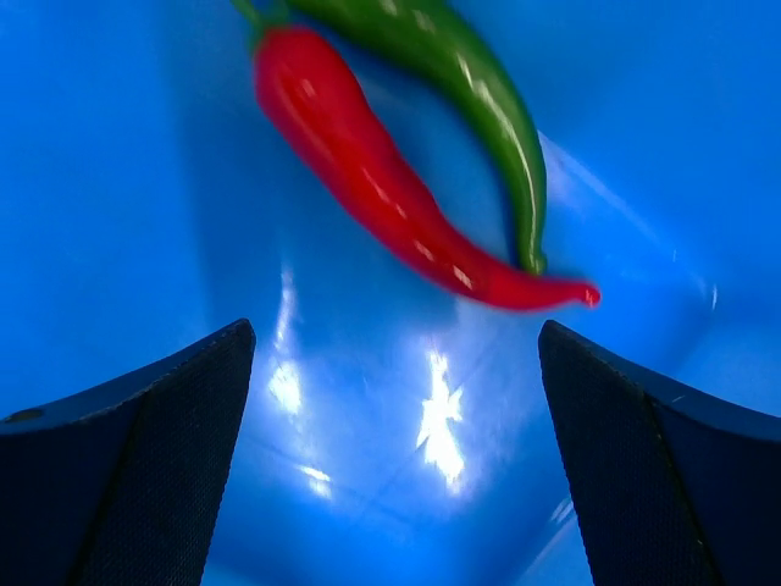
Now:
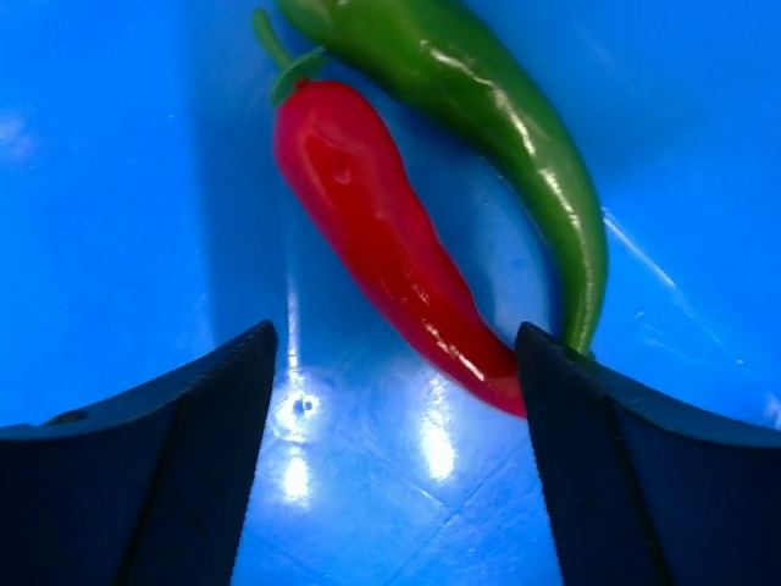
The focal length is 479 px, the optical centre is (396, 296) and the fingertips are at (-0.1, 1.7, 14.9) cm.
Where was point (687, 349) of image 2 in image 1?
[627, 248]
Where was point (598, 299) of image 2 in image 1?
[541, 206]
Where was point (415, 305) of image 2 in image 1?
[394, 221]
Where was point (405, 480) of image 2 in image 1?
[394, 385]
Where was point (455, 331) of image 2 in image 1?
[434, 241]
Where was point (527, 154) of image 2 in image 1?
[464, 77]
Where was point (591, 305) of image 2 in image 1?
[536, 213]
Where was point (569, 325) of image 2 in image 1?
[520, 232]
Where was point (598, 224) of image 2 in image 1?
[532, 134]
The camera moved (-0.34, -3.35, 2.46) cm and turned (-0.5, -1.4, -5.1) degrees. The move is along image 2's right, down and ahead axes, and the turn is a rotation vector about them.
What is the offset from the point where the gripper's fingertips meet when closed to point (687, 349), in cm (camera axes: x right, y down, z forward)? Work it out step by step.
Match in image 1: (627, 248)
Lens distortion: small
With the camera's turn undone = (627, 248) rotated by (0.5, 1.4, 5.1) degrees = (645, 265)
Parallax in y = 265 − 349 = -84 px
Pixels from centre = 265 − 296 = -31 px
Depth = (focal length × move down − pixels from centre × move ahead) / parallax = (479 × (-3.35) − (-31) × 2.46) / (-84) = (-1604.65 − (-76.26)) / (-84) = -1528.39 / (-84) = 18.2 cm
Right of the camera ≈ 11.3 cm
Down from the camera ≈ 2.0 cm
Offset = (right, down, depth) − fingertips = (11.3, 2.0, 18.2) − (-0.1, 1.7, 14.9) = (11.4, 0.3, 3.3) cm
Between the fingers? no
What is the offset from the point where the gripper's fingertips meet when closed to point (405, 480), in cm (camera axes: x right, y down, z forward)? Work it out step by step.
Match in image 1: (394, 385)
Lens distortion: small
With the camera's turn undone = (394, 385) rotated by (0.5, 1.4, 5.1) degrees = (398, 381)
Parallax in y = 381 − 480 = -99 px
Pixels from centre = 381 − 296 = 85 px
Depth = (focal length × move down − pixels from centre × move ahead) / parallax = (479 × (-3.35) − 85 × 2.46) / (-99) = (-1604.65 − 209.1) / (-99) = -1813.75 / (-99) = 18.3 cm
Right of the camera = (x − centre x) × depth / focal length = (405 − 396) × 18.3 / 479 = 0.3 cm
Down from the camera = (y − centre y) × depth / focal length = (480 − 296) × 18.3 / 479 = 7.0 cm
Offset = (right, down, depth) − fingertips = (0.3, 7.0, 18.3) − (-0.1, 1.7, 14.9) = (0.4, 5.3, 3.4) cm
Between the fingers? no
